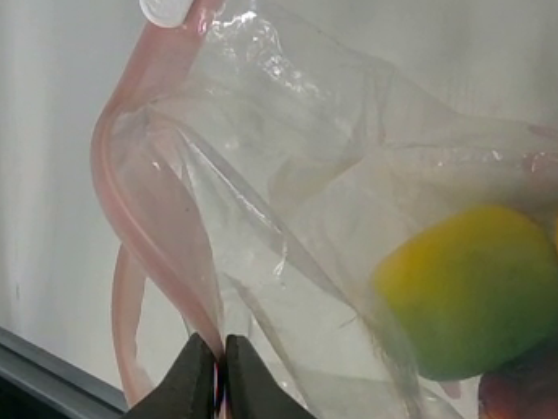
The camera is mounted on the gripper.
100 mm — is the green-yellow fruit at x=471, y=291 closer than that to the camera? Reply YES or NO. NO.
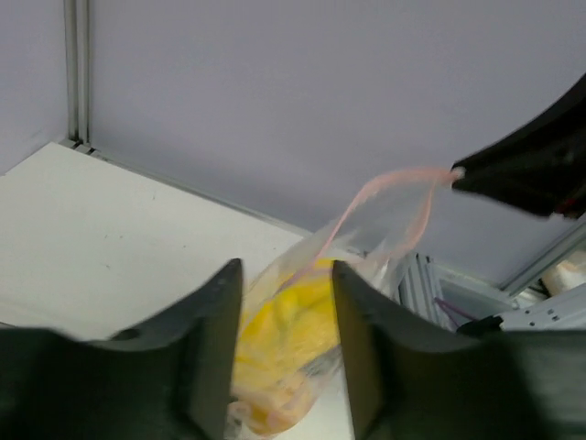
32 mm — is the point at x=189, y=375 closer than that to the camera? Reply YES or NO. NO.
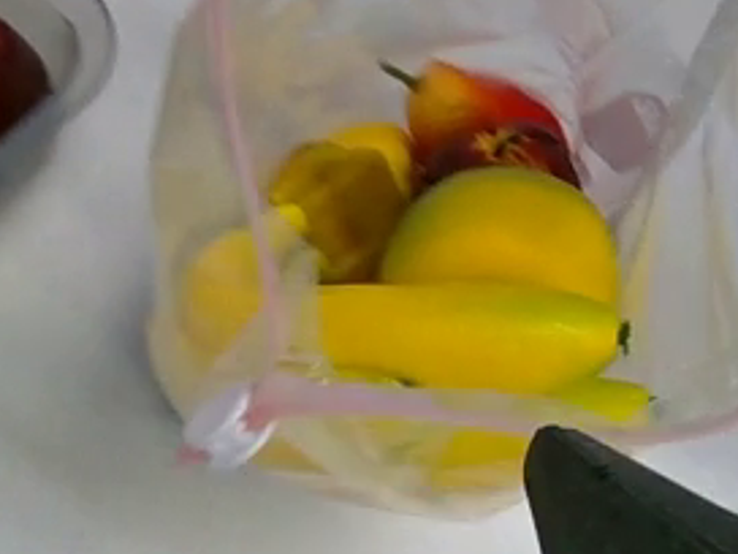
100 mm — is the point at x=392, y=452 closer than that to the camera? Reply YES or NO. NO.
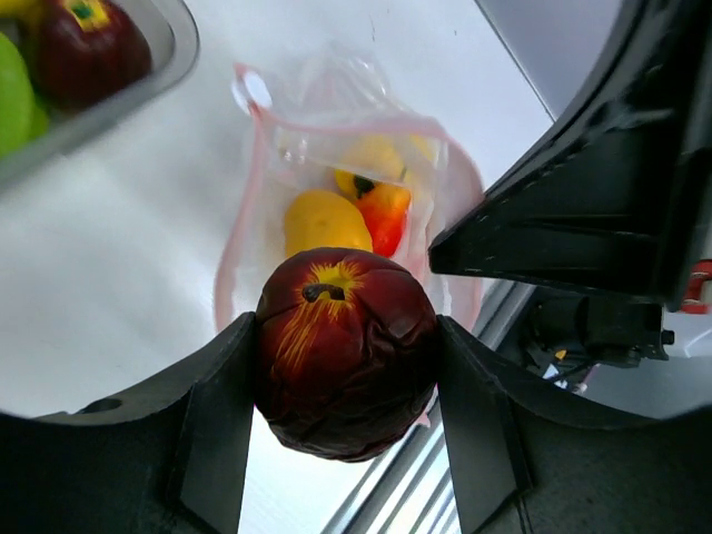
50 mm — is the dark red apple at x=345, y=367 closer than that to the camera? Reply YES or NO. NO.
